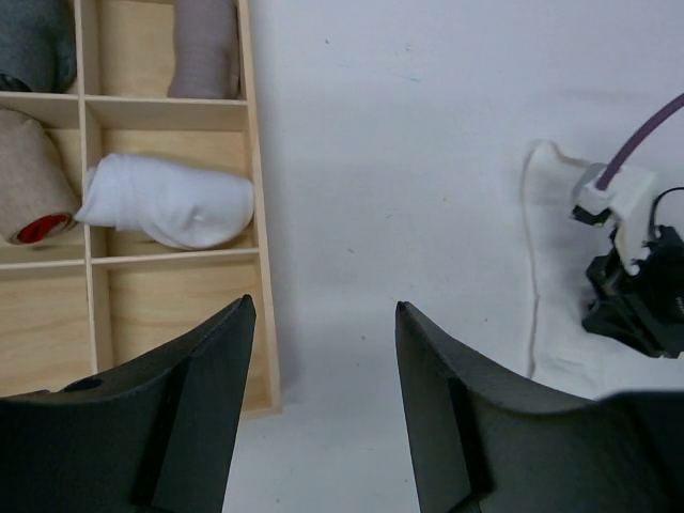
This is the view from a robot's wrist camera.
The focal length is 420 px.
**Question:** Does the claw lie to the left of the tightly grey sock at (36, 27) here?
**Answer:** no

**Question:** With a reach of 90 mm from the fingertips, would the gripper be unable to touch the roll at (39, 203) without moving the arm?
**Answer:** yes

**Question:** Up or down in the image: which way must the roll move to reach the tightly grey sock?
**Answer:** up

